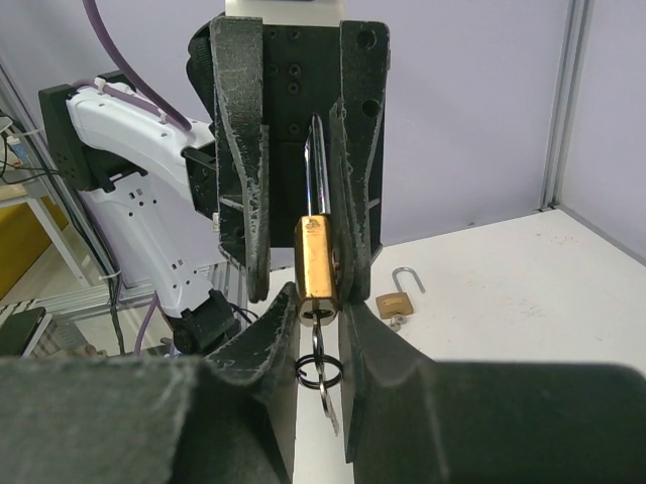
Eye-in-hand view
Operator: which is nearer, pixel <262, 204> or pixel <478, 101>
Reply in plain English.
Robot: Pixel <262, 204> is nearer.
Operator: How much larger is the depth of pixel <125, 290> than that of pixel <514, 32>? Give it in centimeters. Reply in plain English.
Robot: Pixel <125, 290> is 13.9 cm farther back.
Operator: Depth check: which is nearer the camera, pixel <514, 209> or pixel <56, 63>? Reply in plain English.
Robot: The nearer one is pixel <56, 63>.
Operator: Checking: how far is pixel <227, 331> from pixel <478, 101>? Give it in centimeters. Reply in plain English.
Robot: The distance is about 65.4 cm.
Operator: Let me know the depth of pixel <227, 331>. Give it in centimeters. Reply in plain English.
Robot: Approximately 61.9 cm.
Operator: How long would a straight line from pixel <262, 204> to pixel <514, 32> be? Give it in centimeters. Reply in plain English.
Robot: Close to 80.7 cm.
